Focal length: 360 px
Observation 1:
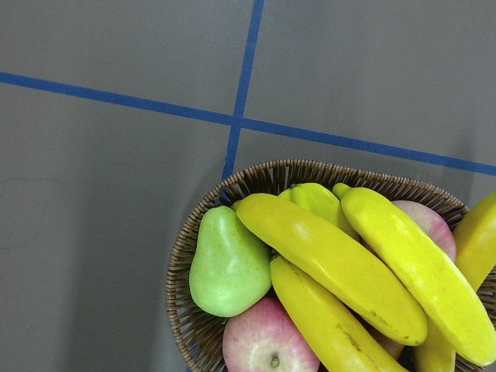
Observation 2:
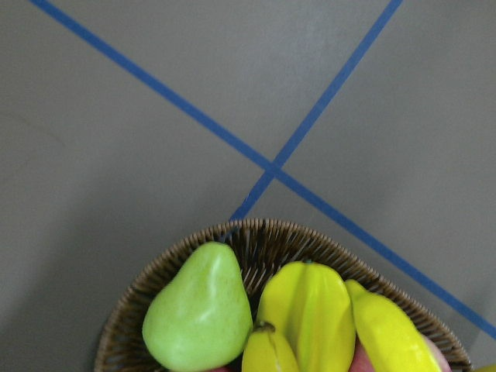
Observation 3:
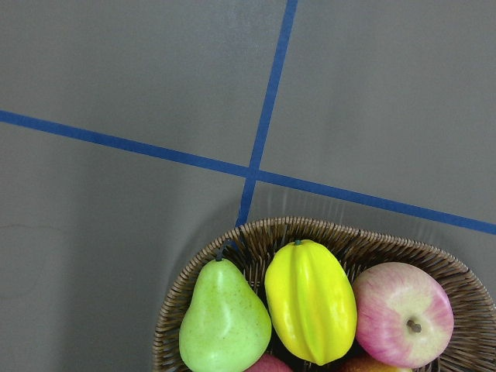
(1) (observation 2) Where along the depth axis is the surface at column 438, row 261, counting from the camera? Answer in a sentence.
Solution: It's 0.349 m away.
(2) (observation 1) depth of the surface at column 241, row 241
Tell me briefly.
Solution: Looks like 0.293 m.
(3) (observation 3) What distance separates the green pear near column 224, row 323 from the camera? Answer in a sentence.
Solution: It's 0.271 m away.
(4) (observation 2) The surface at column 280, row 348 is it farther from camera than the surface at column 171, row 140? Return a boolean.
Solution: False
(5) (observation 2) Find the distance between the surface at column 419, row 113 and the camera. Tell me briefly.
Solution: Depth: 0.364 m.
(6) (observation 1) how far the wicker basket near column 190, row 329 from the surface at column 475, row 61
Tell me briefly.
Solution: Best guess: 0.394 m.
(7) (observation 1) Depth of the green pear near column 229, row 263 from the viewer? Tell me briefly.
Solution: 0.284 m or so.
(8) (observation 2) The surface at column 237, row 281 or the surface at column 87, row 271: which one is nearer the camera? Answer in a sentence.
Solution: The surface at column 237, row 281 is in front.
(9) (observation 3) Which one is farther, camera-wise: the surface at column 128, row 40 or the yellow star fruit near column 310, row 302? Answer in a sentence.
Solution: The more distant is the surface at column 128, row 40.
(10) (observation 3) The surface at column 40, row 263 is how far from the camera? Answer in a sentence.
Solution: I'd estimate 0.329 m.
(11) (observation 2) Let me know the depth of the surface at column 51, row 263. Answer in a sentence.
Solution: It's 0.302 m away.
